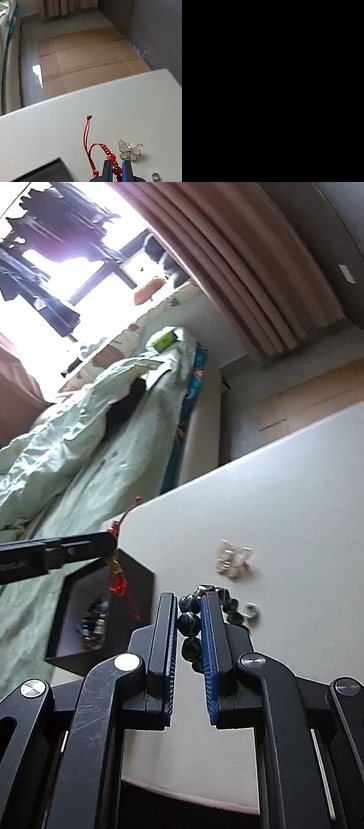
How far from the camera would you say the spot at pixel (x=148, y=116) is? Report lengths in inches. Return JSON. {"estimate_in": 10.4}
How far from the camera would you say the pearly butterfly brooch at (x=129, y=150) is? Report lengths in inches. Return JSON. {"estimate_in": 8.9}
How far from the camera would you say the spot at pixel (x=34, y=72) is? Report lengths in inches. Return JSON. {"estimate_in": 38.5}
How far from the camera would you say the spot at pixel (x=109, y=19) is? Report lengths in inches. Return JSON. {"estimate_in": 54.3}
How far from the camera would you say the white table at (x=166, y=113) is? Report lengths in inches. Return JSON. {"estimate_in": 10.5}
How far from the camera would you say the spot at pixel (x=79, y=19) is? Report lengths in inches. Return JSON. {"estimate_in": 56.3}
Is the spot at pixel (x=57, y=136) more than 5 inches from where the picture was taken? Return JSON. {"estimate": true}
